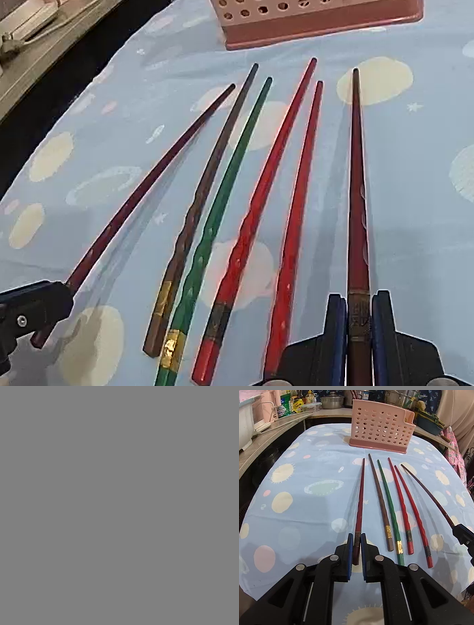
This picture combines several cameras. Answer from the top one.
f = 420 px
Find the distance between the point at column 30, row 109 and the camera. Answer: 68.7 centimetres
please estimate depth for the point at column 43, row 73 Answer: 48.9 centimetres
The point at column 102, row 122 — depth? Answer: 39.7 centimetres
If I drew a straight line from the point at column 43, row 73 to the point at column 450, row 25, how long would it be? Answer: 46.5 centimetres
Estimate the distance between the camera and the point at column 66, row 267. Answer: 27.2 centimetres
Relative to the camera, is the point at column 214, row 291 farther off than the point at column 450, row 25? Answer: No
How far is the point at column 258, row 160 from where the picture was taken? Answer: 25.6 centimetres
